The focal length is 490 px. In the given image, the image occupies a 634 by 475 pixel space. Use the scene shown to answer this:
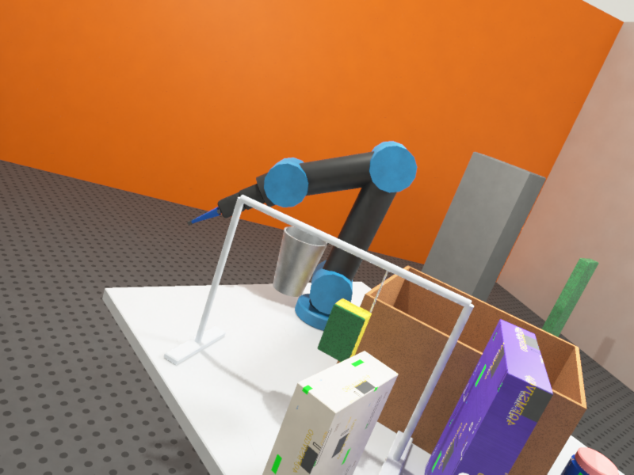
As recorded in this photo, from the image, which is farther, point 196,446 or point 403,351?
point 403,351

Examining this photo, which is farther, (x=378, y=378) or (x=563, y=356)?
(x=563, y=356)

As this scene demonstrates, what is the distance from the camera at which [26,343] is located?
1.779 m

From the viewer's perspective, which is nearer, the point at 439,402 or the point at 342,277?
the point at 439,402

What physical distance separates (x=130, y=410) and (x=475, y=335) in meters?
1.173

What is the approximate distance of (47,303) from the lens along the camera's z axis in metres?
2.042

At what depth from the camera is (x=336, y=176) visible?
3.738ft

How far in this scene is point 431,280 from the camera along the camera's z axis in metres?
1.153

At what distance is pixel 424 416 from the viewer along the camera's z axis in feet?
2.928

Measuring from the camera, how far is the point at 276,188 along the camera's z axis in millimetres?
1156

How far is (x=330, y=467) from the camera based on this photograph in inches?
25.63

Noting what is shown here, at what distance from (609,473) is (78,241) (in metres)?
2.593

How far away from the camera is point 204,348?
3.176 feet

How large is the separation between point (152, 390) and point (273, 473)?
127.9 centimetres

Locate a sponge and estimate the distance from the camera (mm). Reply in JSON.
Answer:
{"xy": [344, 330], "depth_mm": 796}

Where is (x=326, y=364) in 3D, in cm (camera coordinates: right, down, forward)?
(2.2, 27.6, 106.6)

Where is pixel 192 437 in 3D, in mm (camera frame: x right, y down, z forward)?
(-193, 312, 764)

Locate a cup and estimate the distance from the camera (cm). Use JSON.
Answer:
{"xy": [296, 261], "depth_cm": 80.8}

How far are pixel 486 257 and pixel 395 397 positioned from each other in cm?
117.0
